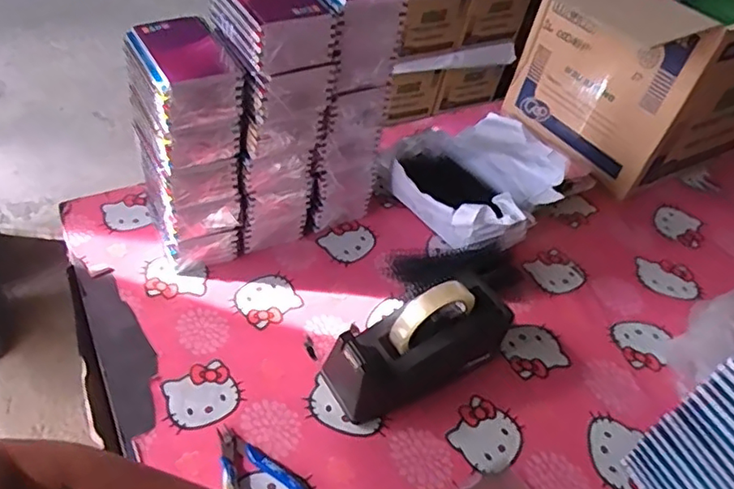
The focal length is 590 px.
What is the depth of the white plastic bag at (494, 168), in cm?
84.7
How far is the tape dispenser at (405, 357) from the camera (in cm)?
65.3
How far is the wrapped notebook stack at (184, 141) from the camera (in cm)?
72.4
